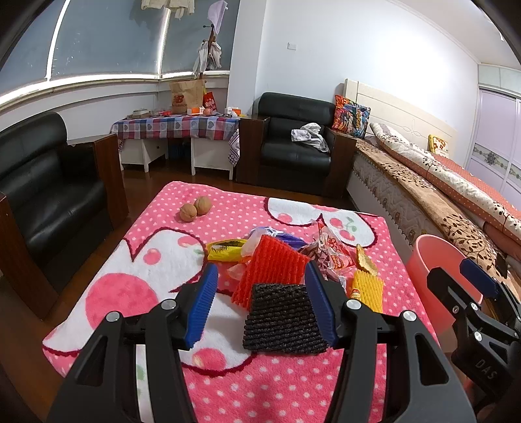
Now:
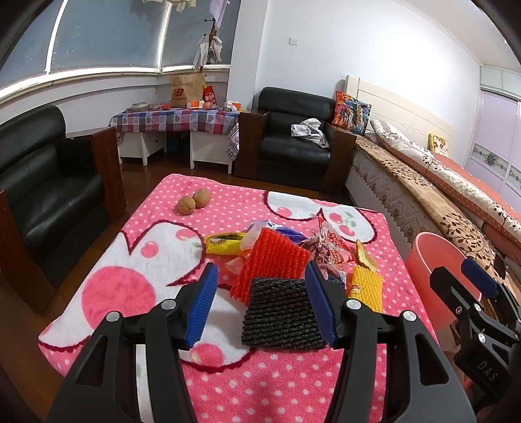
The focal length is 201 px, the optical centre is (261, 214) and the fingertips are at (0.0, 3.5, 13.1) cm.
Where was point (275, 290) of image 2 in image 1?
[275, 296]
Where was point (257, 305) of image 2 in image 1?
[258, 311]
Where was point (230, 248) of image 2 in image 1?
[231, 254]
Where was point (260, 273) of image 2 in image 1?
[260, 279]
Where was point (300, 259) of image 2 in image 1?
[300, 265]
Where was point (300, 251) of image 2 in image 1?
[299, 257]
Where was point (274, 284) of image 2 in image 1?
[275, 290]
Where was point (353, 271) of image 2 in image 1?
[354, 275]
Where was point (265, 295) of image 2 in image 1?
[265, 300]
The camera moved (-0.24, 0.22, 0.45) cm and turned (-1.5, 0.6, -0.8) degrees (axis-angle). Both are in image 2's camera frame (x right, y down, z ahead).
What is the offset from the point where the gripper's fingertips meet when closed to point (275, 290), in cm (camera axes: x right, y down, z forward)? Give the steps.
In image 1: (275, 296)
Lens distortion: small
Corrected for the turn = (275, 296) rotated by (1.5, -0.6, 0.8) degrees = (272, 290)
Shift in x = 272 - 275 = -3 px, too small to triangulate
Depth ≈ 17.4 cm
Right of the camera ≈ 1.3 cm
Down from the camera ≈ 7.0 cm
From the fingertips = (right, down, depth) - fingertips = (1.3, 7.0, 17.4) - (0.0, 3.5, 13.1) = (1.3, 3.5, 4.3) cm
Between the fingers? no
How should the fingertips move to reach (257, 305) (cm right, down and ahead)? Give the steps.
In image 1: (258, 311)
Lens distortion: small
Corrected for the turn = (258, 311) rotated by (1.5, -0.6, 0.8) degrees = (255, 305)
Shift in x = 255 - 257 = -2 px, too small to triangulate
Depth ≈ 17.8 cm
Right of the camera ≈ -0.4 cm
Down from the camera ≈ 8.7 cm
From the fingertips = (right, down, depth) - fingertips = (-0.4, 8.7, 17.8) - (0.0, 3.5, 13.1) = (-0.4, 5.2, 4.7) cm
Between the fingers? no
